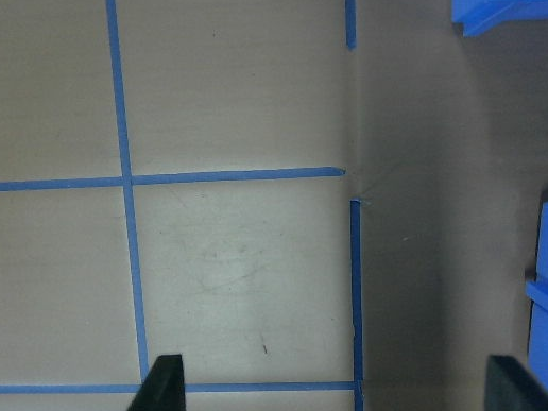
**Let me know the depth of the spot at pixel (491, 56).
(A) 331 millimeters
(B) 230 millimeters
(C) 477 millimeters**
C

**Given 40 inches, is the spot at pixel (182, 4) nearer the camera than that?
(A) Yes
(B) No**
A

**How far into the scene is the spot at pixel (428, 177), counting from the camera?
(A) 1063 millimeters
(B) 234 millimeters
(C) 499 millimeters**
C

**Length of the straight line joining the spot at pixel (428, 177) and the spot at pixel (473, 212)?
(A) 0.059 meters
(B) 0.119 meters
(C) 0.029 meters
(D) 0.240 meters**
A

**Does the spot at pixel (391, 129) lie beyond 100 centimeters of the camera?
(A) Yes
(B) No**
B

